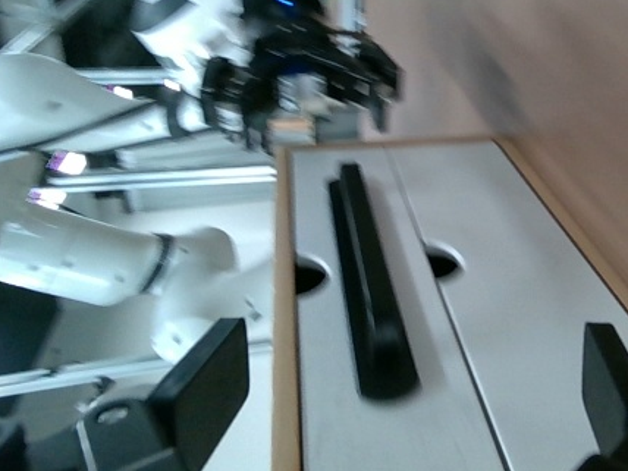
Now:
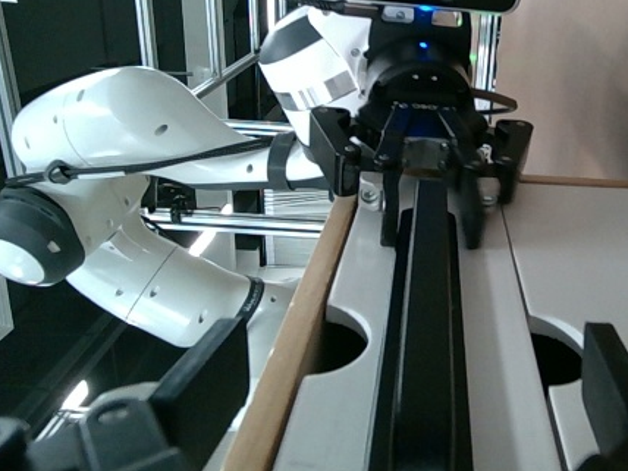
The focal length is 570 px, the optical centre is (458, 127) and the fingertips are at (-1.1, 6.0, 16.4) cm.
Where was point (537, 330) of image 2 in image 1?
[432, 253]
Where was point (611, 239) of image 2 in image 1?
[468, 181]
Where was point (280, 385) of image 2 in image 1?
[287, 309]
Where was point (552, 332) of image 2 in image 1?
[442, 253]
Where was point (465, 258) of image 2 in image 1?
[375, 207]
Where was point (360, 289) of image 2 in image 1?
[311, 239]
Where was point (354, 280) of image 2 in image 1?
[307, 234]
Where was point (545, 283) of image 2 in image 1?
[428, 217]
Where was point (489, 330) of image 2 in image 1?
[400, 257]
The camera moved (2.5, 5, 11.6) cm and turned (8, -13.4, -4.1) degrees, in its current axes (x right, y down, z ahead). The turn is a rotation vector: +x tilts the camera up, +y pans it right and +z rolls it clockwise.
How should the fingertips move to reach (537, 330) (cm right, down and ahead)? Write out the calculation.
Match in image 1: (432, 253)
Lens distortion: small, but the point shifts too little to triangulate reliably
Depth by eye ≈ 22.5 cm
Right of the camera = (x − centre x) × depth ÷ focal length = (537 − 458) × 22.5 ÷ 570 = 3.1 cm
Down from the camera = (y − centre y) × depth ÷ focal length = (330 − 127) × 22.5 ÷ 570 = 8.0 cm
Offset = (right, down, depth) − fingertips = (3.1, 8.0, 22.5) − (-1.1, 6.0, 16.4) = (4.2, 2.0, 6.1) cm
Would closing now pinch that exact spot? no
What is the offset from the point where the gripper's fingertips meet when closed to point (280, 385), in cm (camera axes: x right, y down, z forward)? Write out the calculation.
Match in image 1: (287, 309)
Lens distortion: small
With the camera's turn undone = (287, 309) rotated by (-8, 13.4, 4.1) degrees = (405, 383)
Parallax in x = 405 − 280 = 125 px
Pixels from centre = 405 − 458 = -53 px
Depth = (focal length × move right − pixels from centre × move ahead) ÷ parallax = (570 × 2.5 − (-53) × 11.6) ÷ 125 = (1425 − (-614.8)) ÷ 125 = 2039.8 ÷ 125 = 16.3 cm
Right of the camera = (x − centre x) × depth ÷ focal length = (280 − 458) × 16.3 ÷ 570 = -5.1 cm
Down from the camera = (y − centre y) × depth ÷ focal length = (385 − 127) × 16.3 ÷ 570 = 7.4 cm
Offset = (right, down, depth) − fingertips = (-5.1, 7.4, 16.3) − (-1.1, 6.0, 16.4) = (-4.0, 1.4, -0.1) cm
Would closing now pinch that exact spot? maybe
